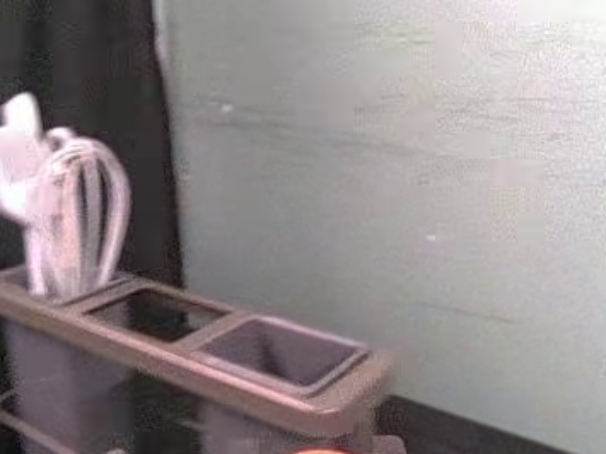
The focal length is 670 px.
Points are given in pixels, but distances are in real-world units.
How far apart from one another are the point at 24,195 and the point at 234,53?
620mm

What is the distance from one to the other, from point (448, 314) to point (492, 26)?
35.4cm

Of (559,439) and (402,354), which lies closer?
(559,439)

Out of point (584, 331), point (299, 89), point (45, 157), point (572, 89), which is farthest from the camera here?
point (299, 89)

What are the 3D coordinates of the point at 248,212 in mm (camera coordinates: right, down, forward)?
(-81, -22, 991)

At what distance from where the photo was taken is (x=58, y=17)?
0.864m

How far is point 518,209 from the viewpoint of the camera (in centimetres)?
77.6

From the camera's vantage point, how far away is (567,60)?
70.3cm

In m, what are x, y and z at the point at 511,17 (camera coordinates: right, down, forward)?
(0.221, -0.223, 0.719)

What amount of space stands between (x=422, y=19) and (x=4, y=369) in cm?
57.0

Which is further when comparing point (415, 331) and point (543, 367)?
point (415, 331)

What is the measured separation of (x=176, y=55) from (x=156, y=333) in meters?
0.738

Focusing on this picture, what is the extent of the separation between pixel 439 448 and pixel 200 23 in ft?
2.229

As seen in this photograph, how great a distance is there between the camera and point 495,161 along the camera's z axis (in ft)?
2.536

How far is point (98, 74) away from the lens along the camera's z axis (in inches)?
35.99

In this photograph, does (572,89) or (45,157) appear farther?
(572,89)

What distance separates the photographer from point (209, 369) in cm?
28.0

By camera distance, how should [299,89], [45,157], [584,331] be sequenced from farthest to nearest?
[299,89], [584,331], [45,157]

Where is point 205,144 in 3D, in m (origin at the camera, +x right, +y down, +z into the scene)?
(-0.146, -0.124, 0.999)

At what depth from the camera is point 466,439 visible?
0.499 metres

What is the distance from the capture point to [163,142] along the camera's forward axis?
1014 mm

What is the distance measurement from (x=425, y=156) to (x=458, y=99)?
79 millimetres

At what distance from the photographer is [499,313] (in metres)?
0.825
